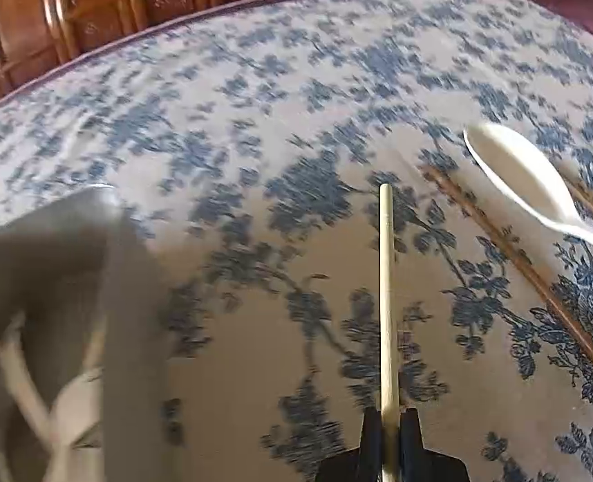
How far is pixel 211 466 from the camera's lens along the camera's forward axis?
14.8 cm

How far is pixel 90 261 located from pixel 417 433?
0.652ft

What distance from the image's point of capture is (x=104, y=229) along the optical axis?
0.21 m

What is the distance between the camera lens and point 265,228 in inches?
9.09

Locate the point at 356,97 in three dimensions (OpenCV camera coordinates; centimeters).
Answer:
(4.2, -11.3, 31.8)

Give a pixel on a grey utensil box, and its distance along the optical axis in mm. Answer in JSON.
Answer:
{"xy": [39, 371], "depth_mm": 192}

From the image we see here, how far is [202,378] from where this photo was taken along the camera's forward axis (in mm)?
175

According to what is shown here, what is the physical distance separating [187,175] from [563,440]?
10.35 inches

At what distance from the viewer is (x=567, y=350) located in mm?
152

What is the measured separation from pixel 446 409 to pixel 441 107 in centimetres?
23.0

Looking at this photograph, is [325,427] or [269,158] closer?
[325,427]

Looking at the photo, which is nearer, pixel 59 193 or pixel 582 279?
pixel 582 279

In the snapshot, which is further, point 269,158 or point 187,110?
point 187,110

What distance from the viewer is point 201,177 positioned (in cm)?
27.5

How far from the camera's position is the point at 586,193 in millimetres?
217

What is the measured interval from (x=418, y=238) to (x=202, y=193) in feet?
0.44

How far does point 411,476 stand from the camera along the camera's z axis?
80mm

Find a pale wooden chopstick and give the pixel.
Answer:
[388, 288]

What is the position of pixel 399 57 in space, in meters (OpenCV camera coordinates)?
(0.088, -0.177, 0.371)
